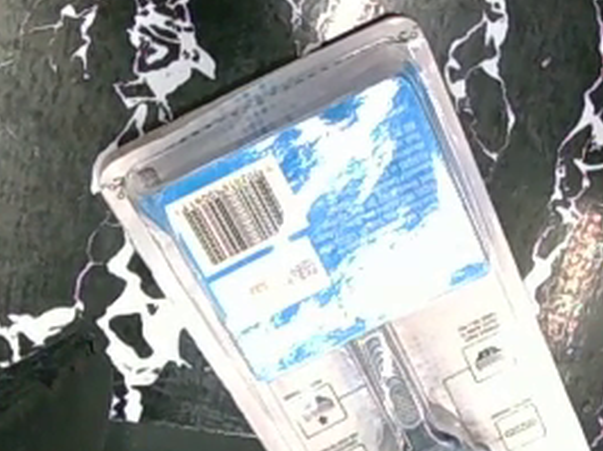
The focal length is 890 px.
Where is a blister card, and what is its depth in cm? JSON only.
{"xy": [316, 220], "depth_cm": 25.8}
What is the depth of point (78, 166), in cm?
25.5
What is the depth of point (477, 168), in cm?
28.2
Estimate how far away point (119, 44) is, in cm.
24.6
